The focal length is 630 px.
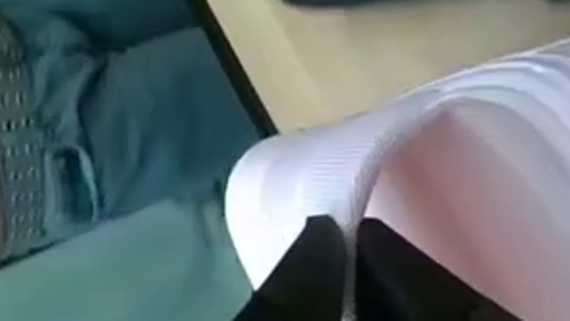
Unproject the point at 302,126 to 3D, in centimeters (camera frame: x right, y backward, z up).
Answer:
(0.8, -30.6, 1.6)

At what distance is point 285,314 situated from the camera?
0.071 metres

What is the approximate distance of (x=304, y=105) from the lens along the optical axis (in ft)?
0.982

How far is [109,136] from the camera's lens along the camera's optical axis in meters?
0.641

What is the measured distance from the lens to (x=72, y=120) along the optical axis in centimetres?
62.5

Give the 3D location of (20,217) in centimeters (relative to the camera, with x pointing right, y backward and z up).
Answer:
(-25.7, -61.3, -5.5)

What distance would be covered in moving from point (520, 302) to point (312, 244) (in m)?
0.065

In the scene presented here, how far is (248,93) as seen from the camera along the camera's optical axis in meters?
0.335

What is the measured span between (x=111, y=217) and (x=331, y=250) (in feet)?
1.947

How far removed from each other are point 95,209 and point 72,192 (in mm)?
29

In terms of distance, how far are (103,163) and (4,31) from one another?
16.0 centimetres

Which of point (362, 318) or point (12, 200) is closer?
point (362, 318)

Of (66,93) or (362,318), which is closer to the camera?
(362,318)

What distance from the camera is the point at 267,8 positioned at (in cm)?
29.7

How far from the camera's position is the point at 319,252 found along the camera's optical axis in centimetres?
9.0

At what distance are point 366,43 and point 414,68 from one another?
0.085 feet

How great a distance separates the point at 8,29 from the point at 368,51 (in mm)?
482

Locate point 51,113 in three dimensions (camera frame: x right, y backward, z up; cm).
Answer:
(-23.0, -61.7, 4.7)

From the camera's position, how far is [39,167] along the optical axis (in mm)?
616

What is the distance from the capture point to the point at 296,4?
234mm
